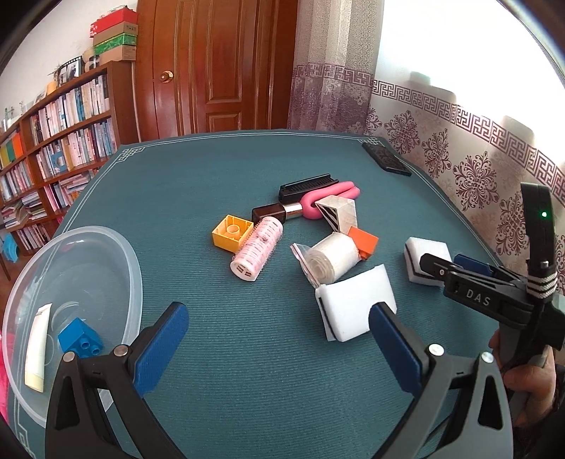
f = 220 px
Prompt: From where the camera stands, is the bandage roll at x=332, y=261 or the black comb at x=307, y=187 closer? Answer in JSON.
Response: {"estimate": "bandage roll"}

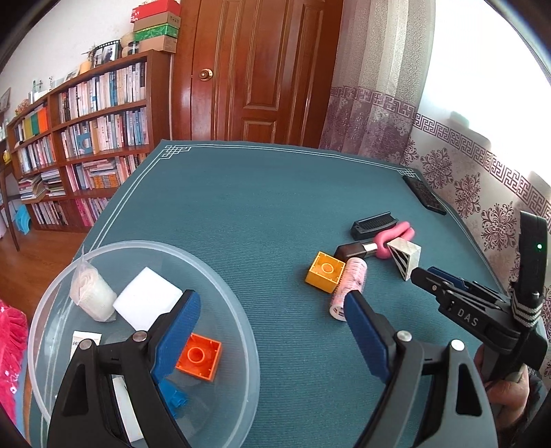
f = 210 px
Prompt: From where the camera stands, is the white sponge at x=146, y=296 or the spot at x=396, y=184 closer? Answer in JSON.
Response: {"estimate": "white sponge at x=146, y=296"}

